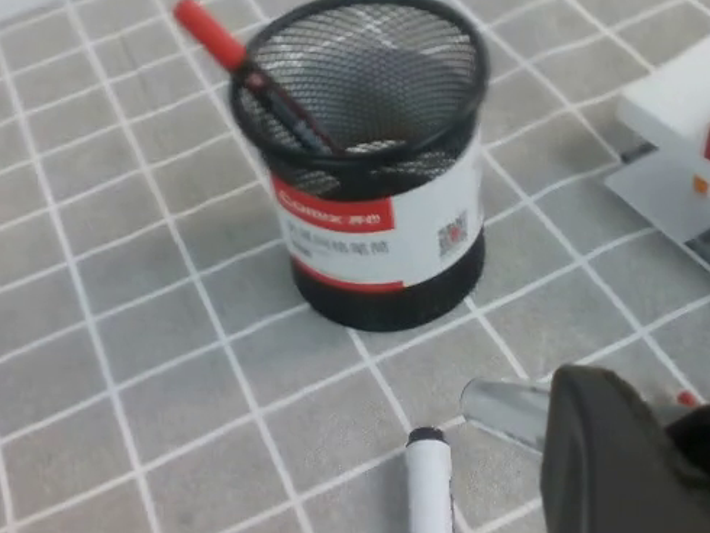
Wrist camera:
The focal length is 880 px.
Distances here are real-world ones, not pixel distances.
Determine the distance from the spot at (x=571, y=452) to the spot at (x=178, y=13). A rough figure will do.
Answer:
about 231 mm
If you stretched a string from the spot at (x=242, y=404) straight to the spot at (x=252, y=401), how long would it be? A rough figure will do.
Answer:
about 4 mm
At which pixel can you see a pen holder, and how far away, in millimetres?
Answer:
(x=367, y=167), 284 mm
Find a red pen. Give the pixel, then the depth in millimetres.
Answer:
(x=219, y=41), 289 mm
